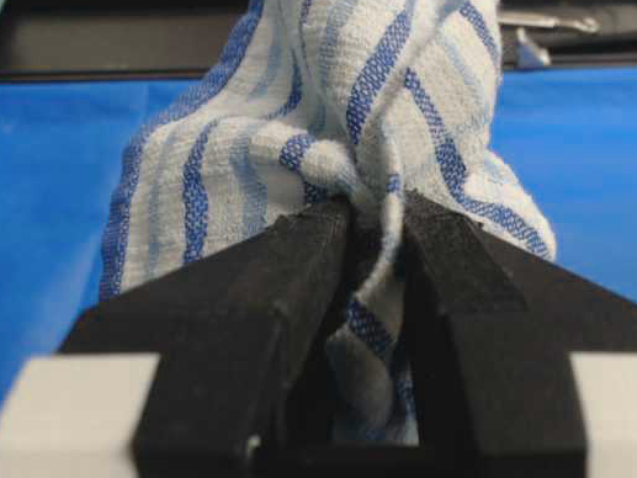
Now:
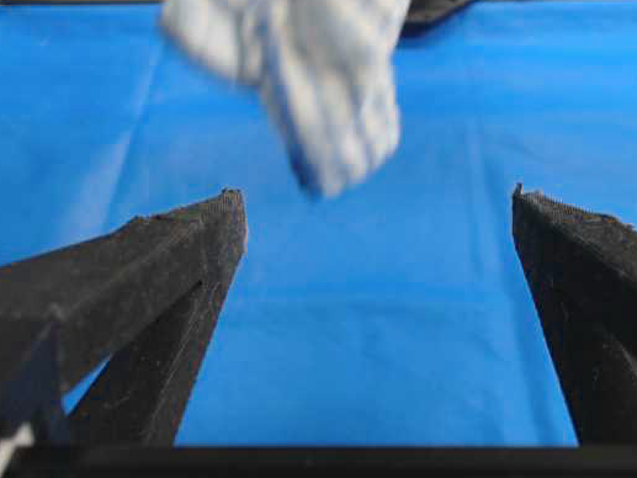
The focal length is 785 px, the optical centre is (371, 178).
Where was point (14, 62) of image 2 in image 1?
out of view
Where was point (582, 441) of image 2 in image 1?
on the gripper
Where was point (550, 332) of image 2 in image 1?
on the gripper
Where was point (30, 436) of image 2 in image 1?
on the gripper
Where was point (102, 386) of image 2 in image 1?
on the gripper
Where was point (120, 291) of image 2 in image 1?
on the gripper
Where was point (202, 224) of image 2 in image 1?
on the gripper
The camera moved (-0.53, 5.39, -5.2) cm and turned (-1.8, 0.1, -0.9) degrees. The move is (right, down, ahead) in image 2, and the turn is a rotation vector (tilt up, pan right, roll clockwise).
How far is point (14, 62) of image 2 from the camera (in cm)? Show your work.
Match in image 1: out of view, so can't triangulate
Estimated depth ~ 68.1 cm
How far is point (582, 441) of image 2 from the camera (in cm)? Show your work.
Match in image 1: it moves with the camera, so can't triangulate
Estimated depth ~ 12.7 cm
